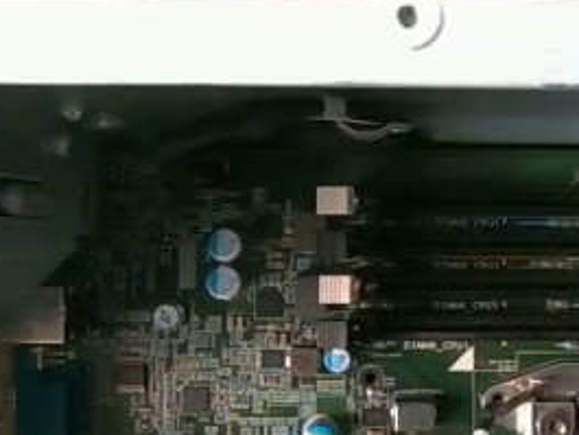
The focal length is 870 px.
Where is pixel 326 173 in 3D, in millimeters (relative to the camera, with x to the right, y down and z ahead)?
(10, -11, 214)

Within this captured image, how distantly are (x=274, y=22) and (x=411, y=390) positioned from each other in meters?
0.160

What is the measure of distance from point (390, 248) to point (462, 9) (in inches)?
5.86

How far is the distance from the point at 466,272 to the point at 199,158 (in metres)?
0.071

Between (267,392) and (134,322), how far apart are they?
3.7cm

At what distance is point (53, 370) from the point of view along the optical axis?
0.704ft

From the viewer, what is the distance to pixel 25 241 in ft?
0.476

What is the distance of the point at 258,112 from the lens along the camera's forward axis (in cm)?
16.0

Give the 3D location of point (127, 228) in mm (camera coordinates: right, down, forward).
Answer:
(-39, 3, 217)

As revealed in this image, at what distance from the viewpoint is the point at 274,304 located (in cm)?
21.4

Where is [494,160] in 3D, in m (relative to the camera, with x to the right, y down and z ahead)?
(0.051, -0.014, 0.210)

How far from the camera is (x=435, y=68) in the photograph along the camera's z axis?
0.211ft

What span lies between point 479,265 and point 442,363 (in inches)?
1.03

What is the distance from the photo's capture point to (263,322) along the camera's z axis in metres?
0.215

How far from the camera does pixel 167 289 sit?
0.217 metres

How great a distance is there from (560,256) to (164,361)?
10.1 centimetres

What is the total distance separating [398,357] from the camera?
0.696 feet

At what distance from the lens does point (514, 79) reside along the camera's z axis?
6.4 centimetres
